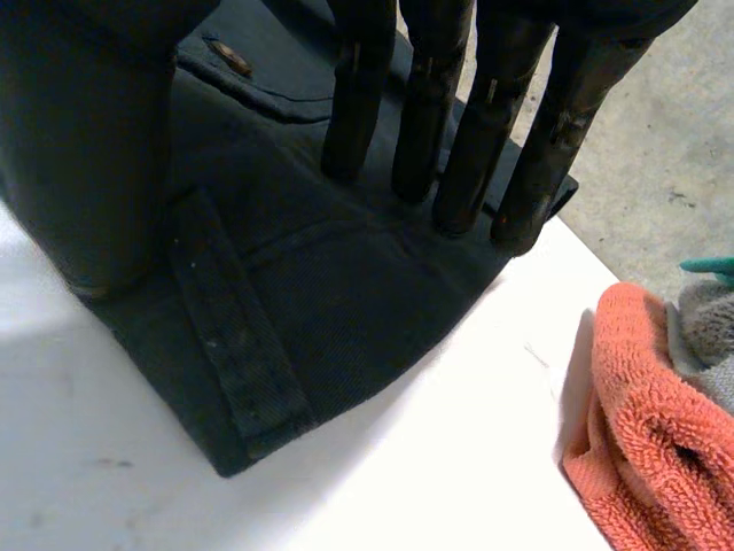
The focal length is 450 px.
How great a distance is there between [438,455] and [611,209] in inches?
19.94

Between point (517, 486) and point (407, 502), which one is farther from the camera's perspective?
point (517, 486)

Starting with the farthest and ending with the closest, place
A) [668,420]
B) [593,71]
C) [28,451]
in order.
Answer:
[668,420] > [593,71] > [28,451]

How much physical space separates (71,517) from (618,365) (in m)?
0.188

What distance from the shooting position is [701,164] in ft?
1.603

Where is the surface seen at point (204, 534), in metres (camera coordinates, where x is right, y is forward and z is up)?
(-0.030, 0.086, -0.050)

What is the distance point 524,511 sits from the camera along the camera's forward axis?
0.145 m

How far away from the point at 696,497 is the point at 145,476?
15.7 cm

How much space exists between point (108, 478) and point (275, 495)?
0.112ft

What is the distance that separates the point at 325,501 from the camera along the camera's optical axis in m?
0.105

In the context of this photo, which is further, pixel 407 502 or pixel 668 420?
pixel 668 420

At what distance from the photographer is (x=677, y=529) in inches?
5.75

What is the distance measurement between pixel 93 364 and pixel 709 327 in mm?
219

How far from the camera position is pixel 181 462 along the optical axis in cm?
9.2

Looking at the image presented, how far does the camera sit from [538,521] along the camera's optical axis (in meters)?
0.146

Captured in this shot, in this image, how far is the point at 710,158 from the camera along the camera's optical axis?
1.586ft

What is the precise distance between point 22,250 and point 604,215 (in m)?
0.584

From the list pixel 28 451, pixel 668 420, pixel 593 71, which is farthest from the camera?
pixel 668 420

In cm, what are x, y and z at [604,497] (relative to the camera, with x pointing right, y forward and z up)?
(8.6, 16.0, -8.1)

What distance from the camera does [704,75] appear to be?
18.65 inches

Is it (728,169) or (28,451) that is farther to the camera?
(728,169)

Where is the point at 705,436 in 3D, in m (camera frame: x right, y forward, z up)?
(0.105, 0.137, -0.051)

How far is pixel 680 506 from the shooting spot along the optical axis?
0.463ft
